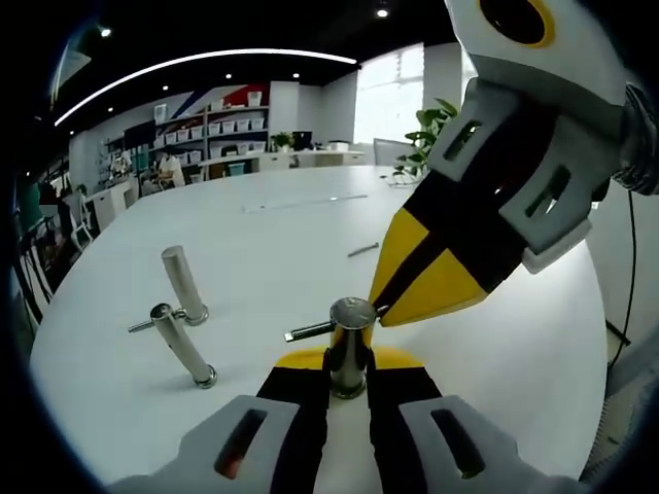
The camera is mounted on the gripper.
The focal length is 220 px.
distance from camera to the upright metal pin @ <350, 336> = 0.086 m
nearer item, pixel <350, 288> vs the cotter pin @ <308, 331> = the cotter pin @ <308, 331>
pixel <227, 120> depth (from camera) = 3.780 m
distance from the cotter pin @ <308, 331> to the upright metal pin @ <350, 336> = 0.018 m
measured depth of pixel <349, 388> = 0.108 m
range to pixel <338, 228> = 0.329 m
